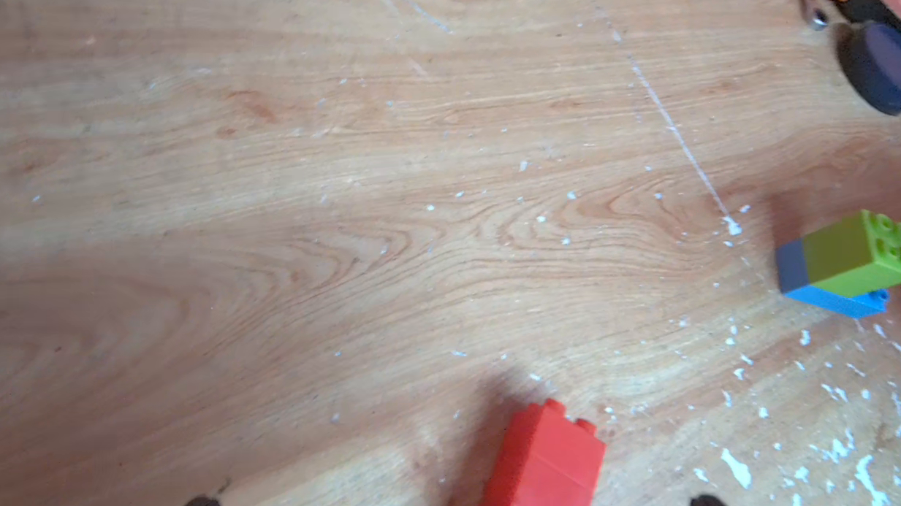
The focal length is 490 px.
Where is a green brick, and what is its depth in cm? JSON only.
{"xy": [861, 255], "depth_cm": 27.1}
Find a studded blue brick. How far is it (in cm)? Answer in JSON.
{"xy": [861, 307], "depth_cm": 30.7}
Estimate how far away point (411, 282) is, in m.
0.234
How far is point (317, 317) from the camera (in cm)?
21.5
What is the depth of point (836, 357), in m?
0.307
